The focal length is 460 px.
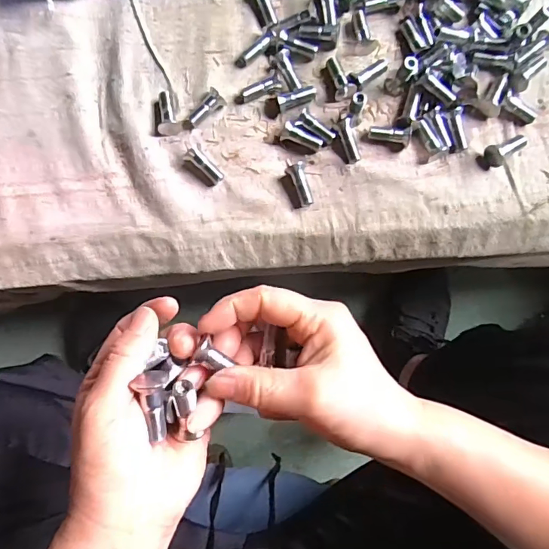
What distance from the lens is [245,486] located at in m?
0.506

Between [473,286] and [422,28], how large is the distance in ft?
1.309

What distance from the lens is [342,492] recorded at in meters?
0.396

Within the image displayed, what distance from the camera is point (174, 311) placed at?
0.262 meters

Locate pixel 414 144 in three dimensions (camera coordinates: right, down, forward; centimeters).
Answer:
(12.3, -11.4, 40.7)

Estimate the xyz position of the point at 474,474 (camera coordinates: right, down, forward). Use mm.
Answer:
(102, 102, 235)

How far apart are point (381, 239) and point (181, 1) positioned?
278mm

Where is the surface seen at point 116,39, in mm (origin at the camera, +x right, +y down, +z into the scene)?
(-140, -209, 412)

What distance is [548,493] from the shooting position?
9.16 inches

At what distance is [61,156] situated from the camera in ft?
1.310

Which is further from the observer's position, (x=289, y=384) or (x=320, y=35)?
(x=320, y=35)

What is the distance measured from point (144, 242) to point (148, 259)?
16 millimetres

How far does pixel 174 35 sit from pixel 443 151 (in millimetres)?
259

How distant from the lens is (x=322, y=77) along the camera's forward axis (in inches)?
16.18

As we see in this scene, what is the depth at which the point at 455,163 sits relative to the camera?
16.04 inches

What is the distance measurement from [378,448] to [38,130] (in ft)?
1.215

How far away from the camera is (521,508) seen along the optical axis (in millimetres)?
234

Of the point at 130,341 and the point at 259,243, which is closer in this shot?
the point at 130,341

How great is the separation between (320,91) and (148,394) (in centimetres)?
30.3

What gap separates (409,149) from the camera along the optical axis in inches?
16.01
